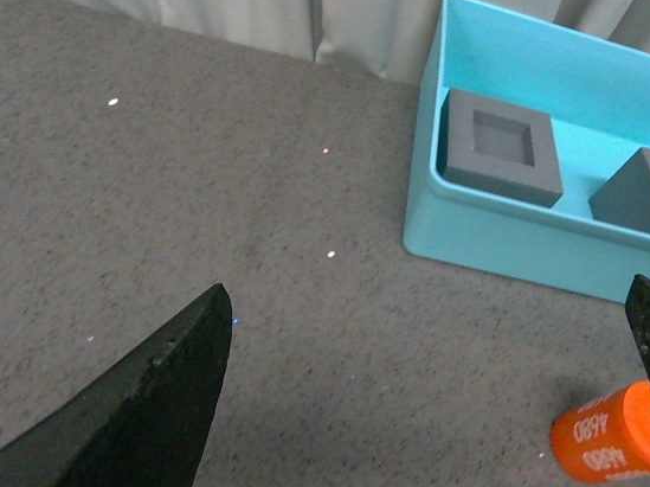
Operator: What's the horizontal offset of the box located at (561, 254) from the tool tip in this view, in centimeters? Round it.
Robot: 12 cm to the right
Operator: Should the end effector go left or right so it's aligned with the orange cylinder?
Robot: right
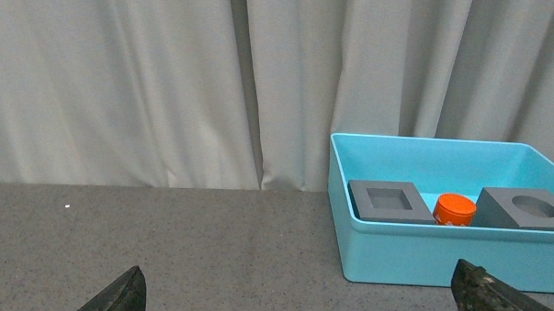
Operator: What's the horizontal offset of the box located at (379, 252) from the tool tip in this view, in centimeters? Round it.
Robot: 13 cm to the right
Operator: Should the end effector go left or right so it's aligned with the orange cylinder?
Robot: right
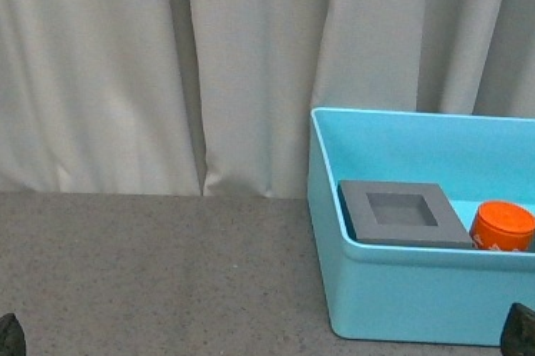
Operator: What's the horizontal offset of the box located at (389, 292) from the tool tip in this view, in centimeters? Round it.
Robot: 13 cm to the right
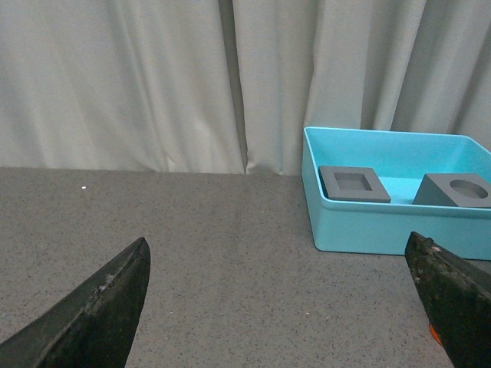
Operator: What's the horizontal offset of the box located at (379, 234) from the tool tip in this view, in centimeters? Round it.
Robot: 18 cm to the right
